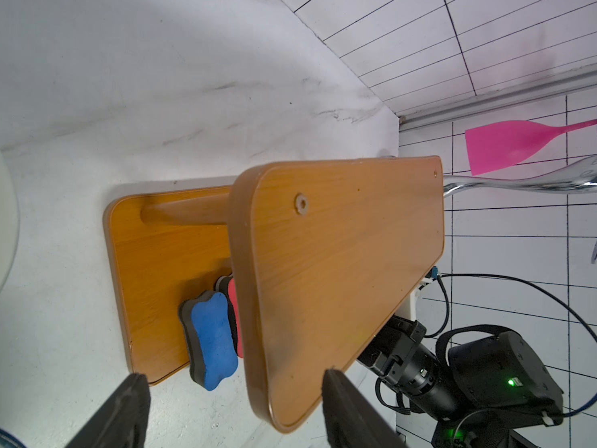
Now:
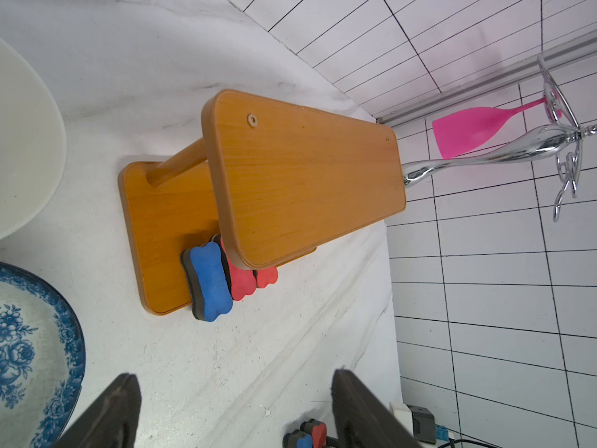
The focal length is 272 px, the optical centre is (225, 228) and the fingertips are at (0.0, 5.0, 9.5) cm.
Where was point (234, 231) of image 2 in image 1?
[268, 382]
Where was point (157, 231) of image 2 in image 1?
[150, 282]
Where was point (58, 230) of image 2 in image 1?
[20, 295]
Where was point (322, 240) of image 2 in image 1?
[363, 342]
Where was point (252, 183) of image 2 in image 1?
[294, 303]
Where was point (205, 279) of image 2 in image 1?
[207, 341]
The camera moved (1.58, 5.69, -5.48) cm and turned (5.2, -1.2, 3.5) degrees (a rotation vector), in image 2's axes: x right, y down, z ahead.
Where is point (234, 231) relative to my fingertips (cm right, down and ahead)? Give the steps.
Match in image 1: (268, 382)
Lens distortion: small
Corrected for the turn = (268, 382) rotated by (-5.2, 1.2, -3.5) degrees = (287, 414)
Shift in y = 414 - 231 = 183 px
Pixels from centre = 414 - 228 = 186 px
Depth = (focal length * move down - pixels from centre * move ahead) / shift = (272 * 5.69 - 186 * (-5.48)) / 183 = (1547.68 - (-1019.28)) / 183 = 2566.96 / 183 = 14.0 cm
Right of the camera = (x - centre x) * depth / focal length = (234 - 225) * 14.0 / 272 = 0.5 cm
Down from the camera = (y - centre y) * depth / focal length = (231 - 228) * 14.0 / 272 = 0.2 cm
Offset = (right, down, depth) - fingertips = (0.5, 0.2, 14.0) - (0.0, 5.0, 9.5) = (0.5, -4.8, 4.5) cm
If I closed now, would that point be between the fingertips? no
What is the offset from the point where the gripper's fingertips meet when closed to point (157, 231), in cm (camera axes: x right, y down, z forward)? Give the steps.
Match in image 1: (150, 282)
Lens distortion: small
Corrected for the turn = (150, 282) rotated by (-5.2, 1.2, -3.5) degrees = (159, 312)
Shift in y = 312 - 231 = 81 px
Pixels from centre = 312 - 228 = 84 px
Depth = (focal length * move down - pixels from centre * move ahead) / shift = (272 * 5.69 - 84 * (-5.48)) / 81 = (1547.68 - (-460.32)) / 81 = 2008 / 81 = 24.8 cm
Right of the camera = (x - centre x) * depth / focal length = (157 - 225) * 24.8 / 272 = -6.2 cm
Down from the camera = (y - centre y) * depth / focal length = (231 - 228) * 24.8 / 272 = 0.3 cm
Offset = (right, down, depth) - fingertips = (-6.2, 0.3, 24.8) - (0.0, 5.0, 9.5) = (-6.2, -4.7, 15.3) cm
If I closed now, would that point be between the fingertips? no
